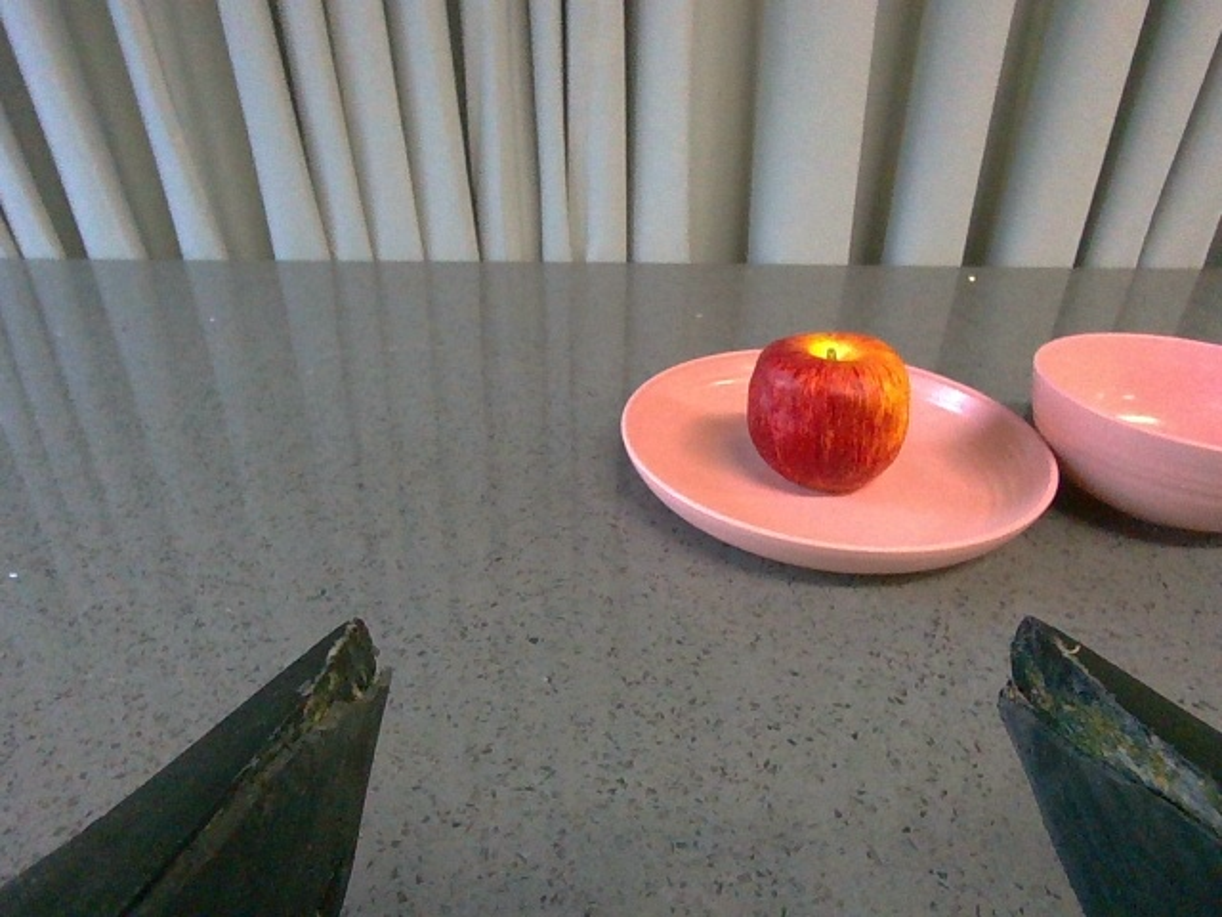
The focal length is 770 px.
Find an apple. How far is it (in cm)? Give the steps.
Pixel: (831, 409)
Edges: (747, 413), (909, 413)
Apparent size = 909 - 747 = 162 px
Real size ≈ 6.8 cm
Distance from the camera = focal length × real size / apparent size = 770 × 6.8 / 162 = 32.3 cm
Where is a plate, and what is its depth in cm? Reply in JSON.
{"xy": [707, 469], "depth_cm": 36.8}
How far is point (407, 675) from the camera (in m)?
0.26
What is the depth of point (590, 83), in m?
0.63
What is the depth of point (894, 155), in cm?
69.9
